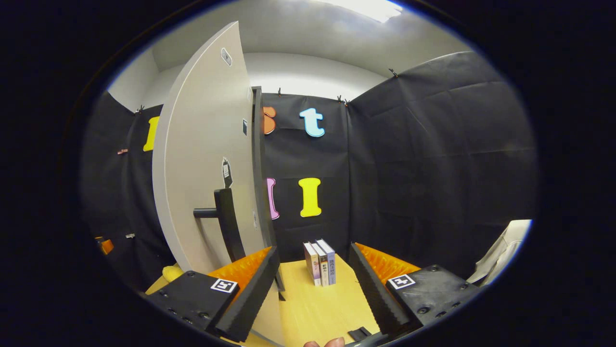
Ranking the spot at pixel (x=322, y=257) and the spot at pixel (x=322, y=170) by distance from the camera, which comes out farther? spot at pixel (x=322, y=170)
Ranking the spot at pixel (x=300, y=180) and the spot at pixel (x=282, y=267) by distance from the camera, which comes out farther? spot at pixel (x=300, y=180)
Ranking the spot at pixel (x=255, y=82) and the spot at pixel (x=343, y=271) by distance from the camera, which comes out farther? spot at pixel (x=255, y=82)
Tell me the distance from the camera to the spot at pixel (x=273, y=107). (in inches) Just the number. 40.2
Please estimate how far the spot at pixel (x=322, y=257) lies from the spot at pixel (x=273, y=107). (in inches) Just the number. 43.8
